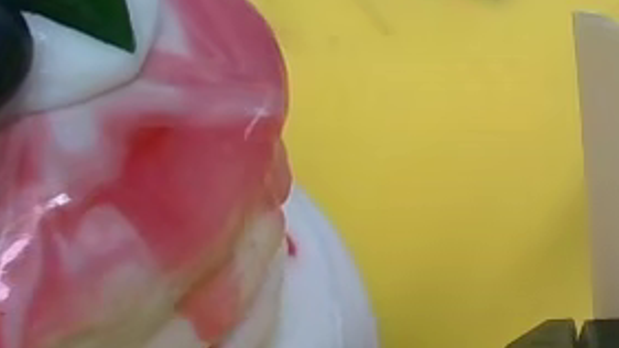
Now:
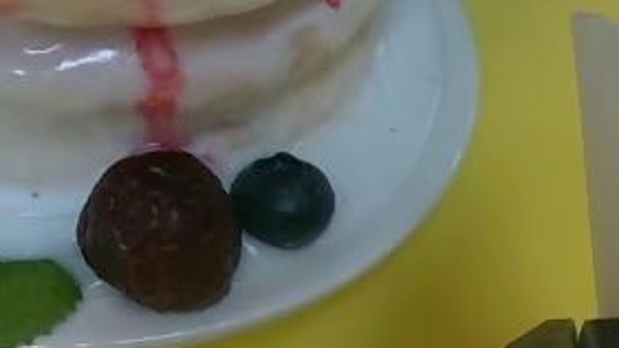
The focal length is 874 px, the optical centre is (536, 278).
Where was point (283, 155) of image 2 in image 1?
out of view
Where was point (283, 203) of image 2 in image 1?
out of view
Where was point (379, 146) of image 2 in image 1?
out of view
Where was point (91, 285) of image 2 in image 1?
out of view
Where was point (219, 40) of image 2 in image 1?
out of view
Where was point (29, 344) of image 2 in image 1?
out of view
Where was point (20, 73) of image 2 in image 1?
out of view
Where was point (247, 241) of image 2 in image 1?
out of view
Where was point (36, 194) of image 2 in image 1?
out of view
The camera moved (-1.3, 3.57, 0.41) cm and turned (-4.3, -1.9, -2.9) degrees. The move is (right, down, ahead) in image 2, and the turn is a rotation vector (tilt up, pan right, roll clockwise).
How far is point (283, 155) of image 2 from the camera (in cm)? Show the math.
Same point in image 1: out of view, so can't triangulate
Depth: about 11.2 cm
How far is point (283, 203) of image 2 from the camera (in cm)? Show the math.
Same point in image 1: out of view, so can't triangulate
Depth: about 10.8 cm
